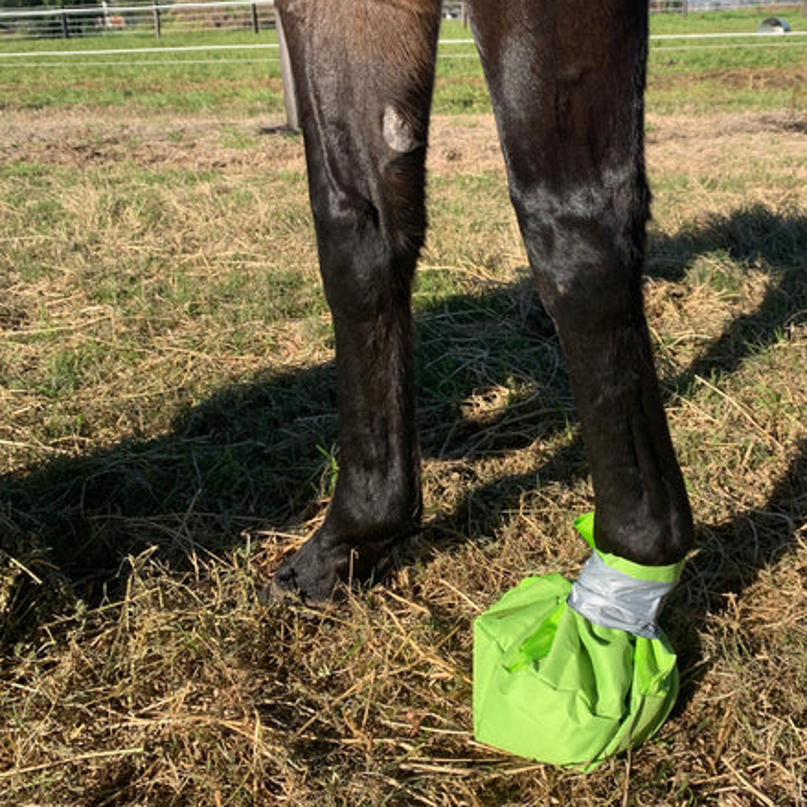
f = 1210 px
width (the green plastic bag at 567,675):
0.2 m
distance between the green plastic bag at 567,675 and the silver duct tape at 618,598:
0.1 m
the silver duct tape z distance from camera:
1.3 m
